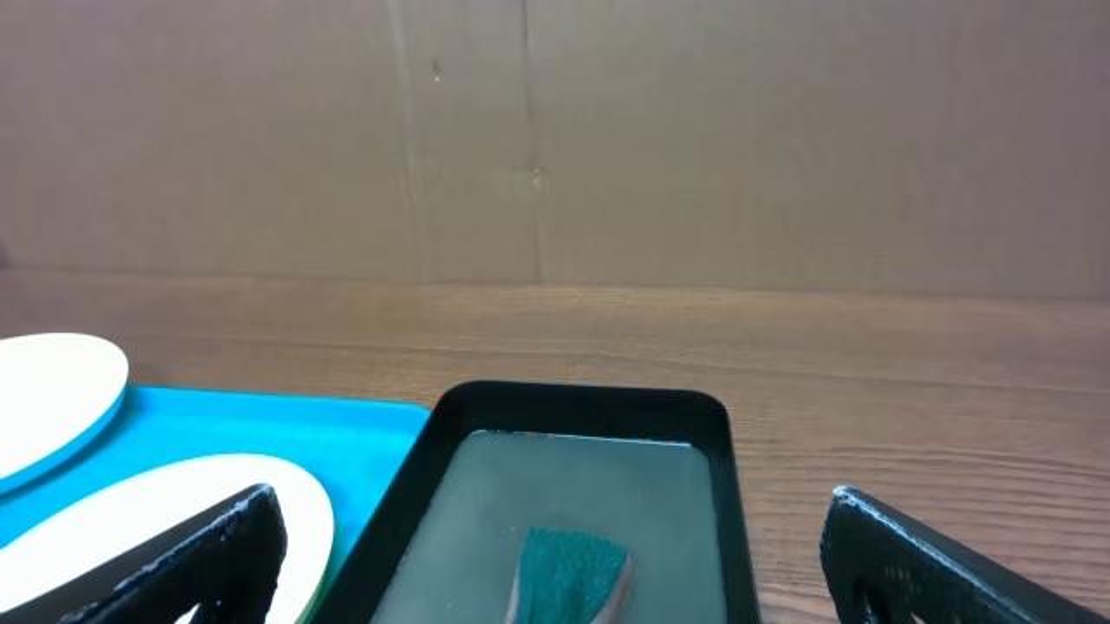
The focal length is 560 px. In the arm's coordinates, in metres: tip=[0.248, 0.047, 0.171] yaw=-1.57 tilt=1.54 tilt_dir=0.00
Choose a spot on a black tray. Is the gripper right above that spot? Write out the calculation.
Black tray: pixel (483, 406)
Where the gripper would land: below the picture
Offset right in the picture ≈ -0.058 m
Offset up in the picture ≈ 0.252 m
Picture right, in the arm's axes = (cos(yaw), sin(yaw)) = (cos(-1.57), sin(-1.57)) = (0.001, -1.000)
Picture up, in the arm's axes = (-sin(yaw), cos(yaw)) = (1.000, 0.001)
Move = offset right × picture right + offset up × picture up = -0.058 × (0.001, -1.000) + 0.252 × (1.000, 0.001) = (0.252, 0.058) m
Target = tip + move = (0.248, 0.047) + (0.252, 0.058) = (0.500, 0.105) m
Distance to move = √(0.252² + 0.058²) = 0.259 m
Lined up (within 0.02 m)? 0.259 ≥ 0.02, so no
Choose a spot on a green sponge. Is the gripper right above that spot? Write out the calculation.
Green sponge: pixel (573, 581)
Where the gripper would land: below the picture
Offset right in the picture ≈ 0.001 m
Offset up in the picture ≈ 0.107 m
Picture right, in the arm's axes = (cos(yaw), sin(yaw)) = (cos(-1.57), sin(-1.57)) = (0.001, -1.000)
Picture up, in the arm's axes = (-sin(yaw), cos(yaw)) = (1.000, 0.001)
Move = offset right × picture right + offset up × picture up = 0.001 × (0.001, -1.000) + 0.107 × (1.000, 0.001) = (0.107, -0.001) m
Target = tip + move = (0.248, 0.047) + (0.107, -0.001) = (0.355, 0.046) m
Distance to move = √(0.107² + (-0.001)²) = 0.107 m
Lined up (within 0.02 m)? 0.107 ≥ 0.02, so no
